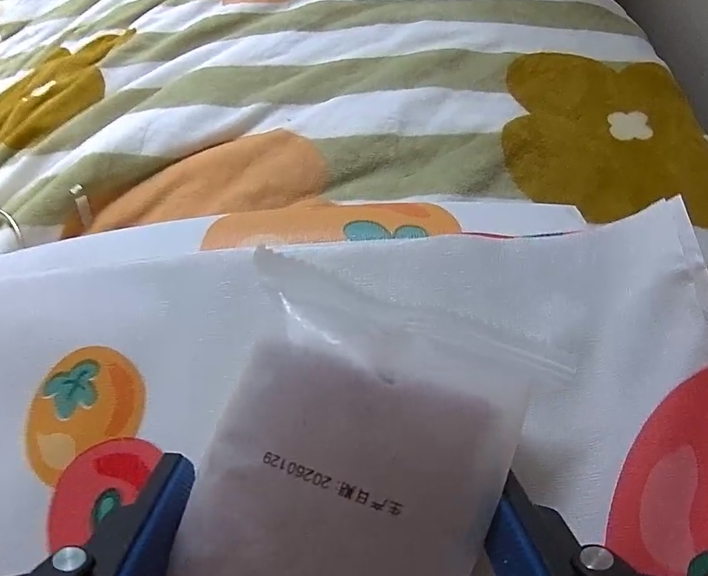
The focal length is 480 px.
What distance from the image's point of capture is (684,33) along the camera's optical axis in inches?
21.69

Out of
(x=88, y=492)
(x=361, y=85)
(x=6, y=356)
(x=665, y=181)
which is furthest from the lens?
(x=361, y=85)

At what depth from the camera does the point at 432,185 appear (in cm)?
40.0

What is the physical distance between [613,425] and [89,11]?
885 millimetres

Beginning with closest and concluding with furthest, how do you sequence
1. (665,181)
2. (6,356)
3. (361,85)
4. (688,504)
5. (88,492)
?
(688,504), (88,492), (6,356), (665,181), (361,85)

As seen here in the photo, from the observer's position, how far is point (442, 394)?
0.10 metres

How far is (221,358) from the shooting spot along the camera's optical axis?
5.59 inches

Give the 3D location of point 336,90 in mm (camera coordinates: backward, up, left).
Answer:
(-464, 204, 16)

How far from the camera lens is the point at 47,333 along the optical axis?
0.485 feet

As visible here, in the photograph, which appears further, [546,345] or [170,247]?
[170,247]

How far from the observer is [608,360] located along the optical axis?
0.406 feet

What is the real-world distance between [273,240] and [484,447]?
0.10 meters

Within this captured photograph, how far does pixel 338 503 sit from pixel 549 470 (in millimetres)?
64

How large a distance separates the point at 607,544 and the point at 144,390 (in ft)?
0.48

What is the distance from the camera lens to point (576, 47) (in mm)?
481

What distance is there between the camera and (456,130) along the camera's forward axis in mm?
424

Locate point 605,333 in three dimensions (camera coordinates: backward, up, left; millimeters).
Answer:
(-127, -12, -75)

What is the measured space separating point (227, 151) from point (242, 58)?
15.5 cm

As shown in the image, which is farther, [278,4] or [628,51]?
[278,4]

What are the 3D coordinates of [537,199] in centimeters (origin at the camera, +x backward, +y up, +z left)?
(-38.5, 7.8, -15.7)

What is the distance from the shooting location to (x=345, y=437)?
0.315 feet

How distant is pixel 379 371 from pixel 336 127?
377 millimetres

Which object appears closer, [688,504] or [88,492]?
[688,504]
